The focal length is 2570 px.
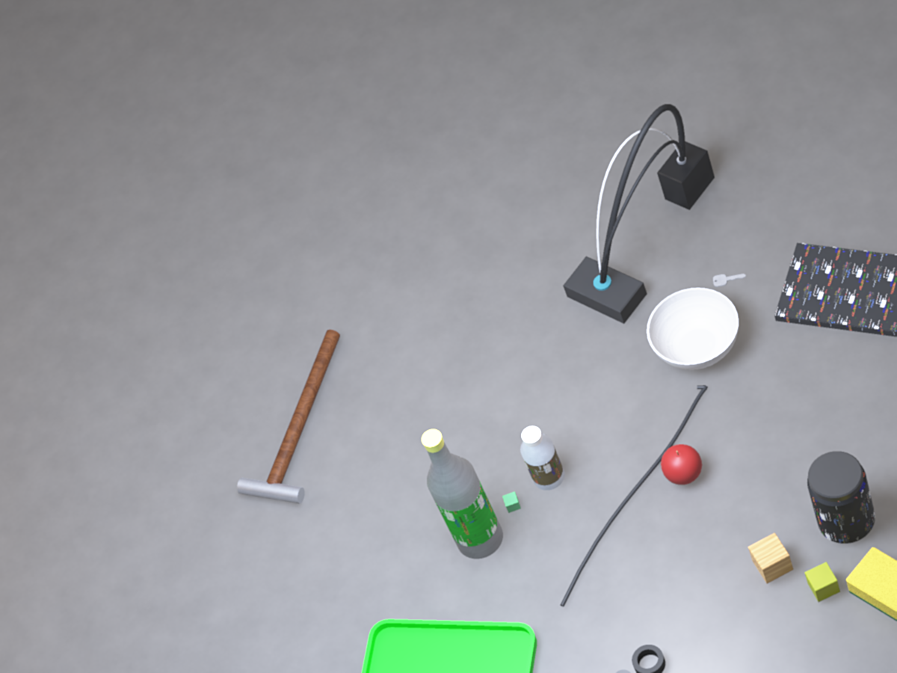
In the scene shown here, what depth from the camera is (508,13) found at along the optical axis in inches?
184.15

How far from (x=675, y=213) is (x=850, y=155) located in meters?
0.307

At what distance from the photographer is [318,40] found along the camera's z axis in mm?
4758

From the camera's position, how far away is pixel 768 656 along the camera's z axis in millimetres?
3818

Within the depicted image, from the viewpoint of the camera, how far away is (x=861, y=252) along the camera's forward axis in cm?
416.6

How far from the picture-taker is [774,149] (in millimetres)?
4349

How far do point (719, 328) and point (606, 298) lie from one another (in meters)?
0.194

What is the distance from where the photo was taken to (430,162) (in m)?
4.523

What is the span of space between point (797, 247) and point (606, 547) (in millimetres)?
612

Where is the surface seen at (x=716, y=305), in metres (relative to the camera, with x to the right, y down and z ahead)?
(0.434, -0.050, 4.160)

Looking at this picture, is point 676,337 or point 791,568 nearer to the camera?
point 791,568

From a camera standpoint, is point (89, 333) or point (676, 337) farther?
point (89, 333)

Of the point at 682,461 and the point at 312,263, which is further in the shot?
the point at 312,263

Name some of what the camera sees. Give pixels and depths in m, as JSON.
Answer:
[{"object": "jar", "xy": [841, 497], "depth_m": 3.782}]

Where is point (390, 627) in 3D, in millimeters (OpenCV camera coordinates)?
(-90, 454, 4005)

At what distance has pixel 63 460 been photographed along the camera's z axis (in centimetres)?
435.7

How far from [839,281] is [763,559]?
0.536 meters

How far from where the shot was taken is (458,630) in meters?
3.972
